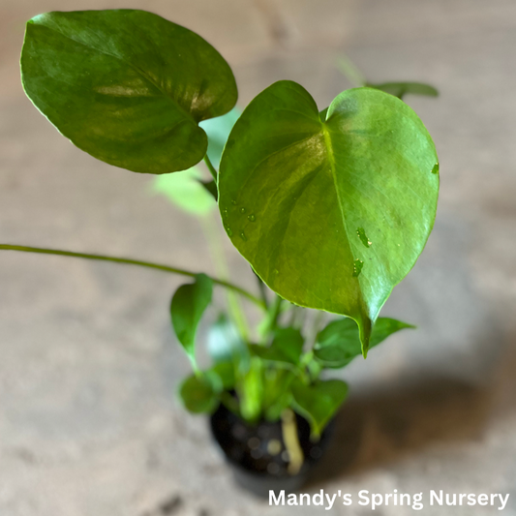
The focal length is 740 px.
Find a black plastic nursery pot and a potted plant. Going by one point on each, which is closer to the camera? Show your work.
Black plastic nursery pot: at (265, 451), depth ≈ 67.0 cm
Potted plant: at (267, 203), depth ≈ 37.8 cm
Depths: 37.8 < 67.0
Closer to the camera: potted plant
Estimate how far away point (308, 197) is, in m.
0.382
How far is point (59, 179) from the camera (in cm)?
93.2
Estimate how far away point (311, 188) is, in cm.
38.3
